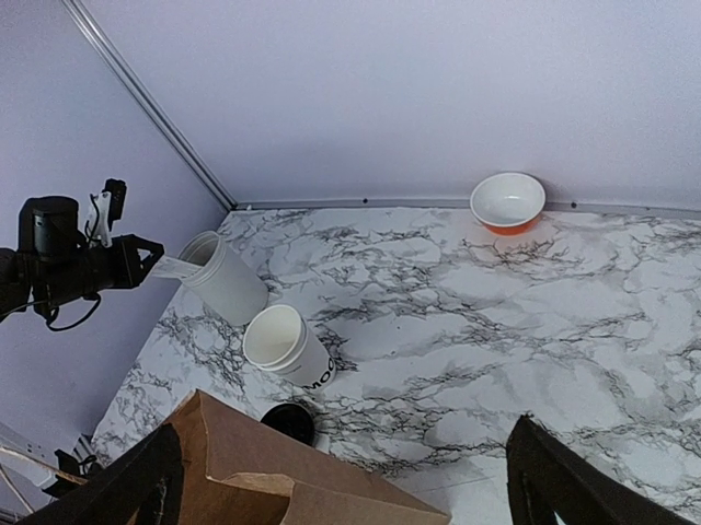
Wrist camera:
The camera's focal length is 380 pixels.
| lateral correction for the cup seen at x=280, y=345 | left |
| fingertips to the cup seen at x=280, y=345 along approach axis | 317 millimeters |
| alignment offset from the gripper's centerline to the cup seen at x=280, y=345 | 77 millimeters to the left, 219 millimeters down |
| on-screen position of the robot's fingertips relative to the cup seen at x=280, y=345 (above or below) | below |
